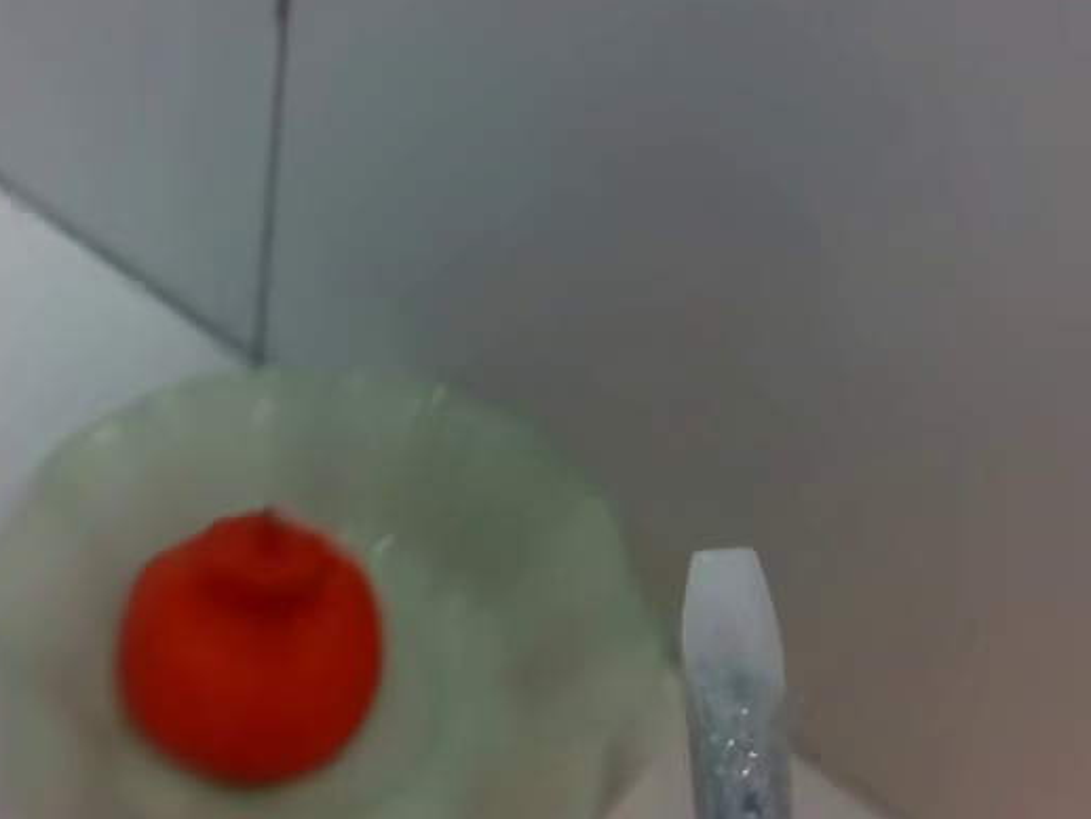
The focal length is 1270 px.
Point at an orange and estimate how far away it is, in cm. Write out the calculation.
Pixel: (250, 644)
Edges: (189, 768), (308, 530)
Apparent span = √((308 - 189)² + (768 - 530)²) = 266 px
Physical span ≈ 8.1 cm
Distance from the camera = focal length · physical span / apparent span = 1270 · 8.1 / 266 = 38.7 cm
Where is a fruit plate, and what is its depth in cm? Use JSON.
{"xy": [524, 566], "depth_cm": 45.8}
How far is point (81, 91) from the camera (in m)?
0.58
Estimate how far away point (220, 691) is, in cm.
38.9
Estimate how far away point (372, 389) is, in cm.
48.4
